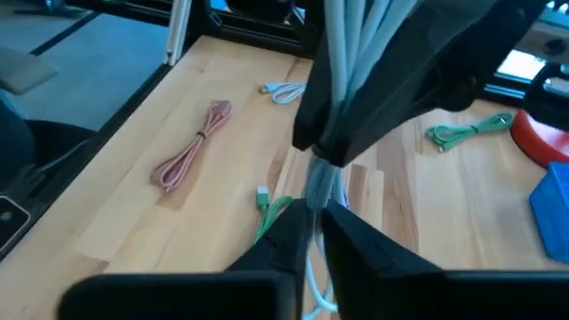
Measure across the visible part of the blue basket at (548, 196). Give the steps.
Real size ≈ 10.7 cm
Edge pixels: (548, 167), (548, 256)
Size in the image = 256 − 167 = 89 px
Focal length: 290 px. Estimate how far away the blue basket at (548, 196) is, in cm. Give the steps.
Distance from the camera = focal length × real size / size in the image = 290 × 10.7 / 89 = 34.9 cm
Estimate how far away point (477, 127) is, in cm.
45.2
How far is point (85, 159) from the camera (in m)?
0.351
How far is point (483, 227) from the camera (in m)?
0.350
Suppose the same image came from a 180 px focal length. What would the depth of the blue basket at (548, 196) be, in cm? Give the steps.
Distance from the camera = focal length × real size / size in the image = 180 × 10.7 / 89 = 21.6 cm
